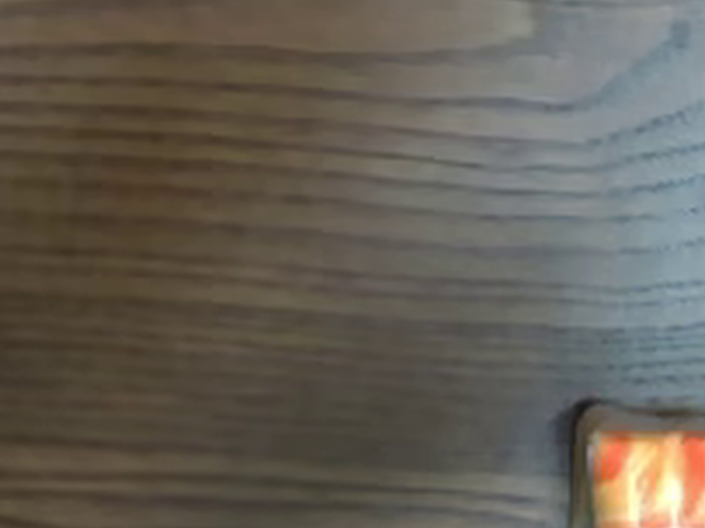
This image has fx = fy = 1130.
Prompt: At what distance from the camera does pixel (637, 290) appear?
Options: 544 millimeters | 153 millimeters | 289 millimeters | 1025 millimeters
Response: 289 millimeters

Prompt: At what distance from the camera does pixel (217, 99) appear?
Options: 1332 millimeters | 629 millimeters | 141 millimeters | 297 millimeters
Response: 297 millimeters

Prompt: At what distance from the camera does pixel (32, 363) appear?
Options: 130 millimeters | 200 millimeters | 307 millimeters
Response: 307 millimeters

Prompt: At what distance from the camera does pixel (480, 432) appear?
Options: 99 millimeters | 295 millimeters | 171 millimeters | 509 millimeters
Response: 295 millimeters

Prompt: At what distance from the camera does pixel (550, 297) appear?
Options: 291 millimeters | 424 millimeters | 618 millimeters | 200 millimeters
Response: 291 millimeters

